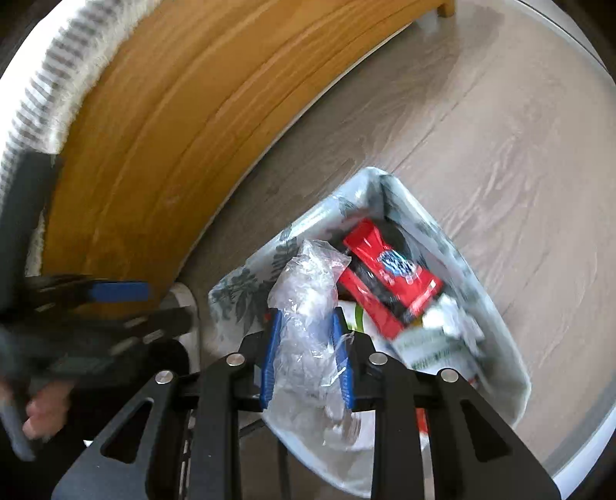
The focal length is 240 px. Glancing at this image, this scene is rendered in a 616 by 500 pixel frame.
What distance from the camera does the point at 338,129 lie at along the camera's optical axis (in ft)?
1.241

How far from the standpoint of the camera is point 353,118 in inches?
14.53

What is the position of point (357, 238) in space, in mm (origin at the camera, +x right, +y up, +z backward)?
(46, 15, -208)

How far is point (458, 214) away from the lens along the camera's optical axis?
29.4cm

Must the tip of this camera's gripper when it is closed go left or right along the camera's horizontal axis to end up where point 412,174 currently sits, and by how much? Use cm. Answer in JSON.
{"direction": "right", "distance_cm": 16.3}

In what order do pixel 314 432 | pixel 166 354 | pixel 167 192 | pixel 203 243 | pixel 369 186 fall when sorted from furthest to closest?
pixel 203 243 → pixel 166 354 → pixel 167 192 → pixel 314 432 → pixel 369 186

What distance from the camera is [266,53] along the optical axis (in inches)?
8.52

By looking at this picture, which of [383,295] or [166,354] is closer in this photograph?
[383,295]

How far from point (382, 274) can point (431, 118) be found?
31.4 centimetres

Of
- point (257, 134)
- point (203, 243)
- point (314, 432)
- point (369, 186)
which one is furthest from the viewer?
point (203, 243)

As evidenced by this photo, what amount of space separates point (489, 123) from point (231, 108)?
0.421m

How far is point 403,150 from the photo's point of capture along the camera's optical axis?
0.333m

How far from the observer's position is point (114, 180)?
0.205m

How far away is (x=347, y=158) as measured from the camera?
1.207ft

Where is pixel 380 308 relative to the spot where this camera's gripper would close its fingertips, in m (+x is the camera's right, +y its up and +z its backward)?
(0.064, -0.010, -0.068)

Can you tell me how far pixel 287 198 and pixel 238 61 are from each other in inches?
9.63

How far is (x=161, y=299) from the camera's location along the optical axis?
45.0 cm

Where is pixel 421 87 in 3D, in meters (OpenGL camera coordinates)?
(0.215, 0.314, -0.323)

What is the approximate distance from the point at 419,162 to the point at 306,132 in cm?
21.0

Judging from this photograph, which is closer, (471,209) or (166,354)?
(471,209)

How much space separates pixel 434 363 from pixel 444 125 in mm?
362

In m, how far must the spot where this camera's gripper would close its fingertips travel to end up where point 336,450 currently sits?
0.162

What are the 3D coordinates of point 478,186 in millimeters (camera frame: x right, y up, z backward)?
(264, 106, -282)

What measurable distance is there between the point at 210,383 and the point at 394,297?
0.553ft

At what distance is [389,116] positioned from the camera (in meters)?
0.345

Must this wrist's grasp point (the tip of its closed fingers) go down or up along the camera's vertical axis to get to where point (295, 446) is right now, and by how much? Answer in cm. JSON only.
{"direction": "down", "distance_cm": 14.3}

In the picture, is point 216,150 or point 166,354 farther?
point 166,354
